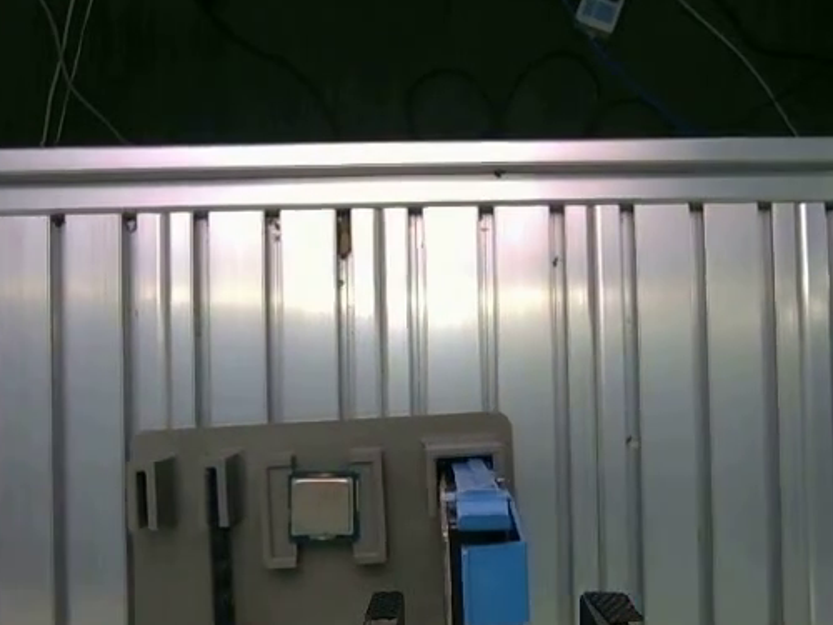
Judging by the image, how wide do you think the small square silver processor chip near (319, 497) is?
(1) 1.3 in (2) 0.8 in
1
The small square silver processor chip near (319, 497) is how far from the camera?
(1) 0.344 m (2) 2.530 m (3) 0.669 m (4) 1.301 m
1
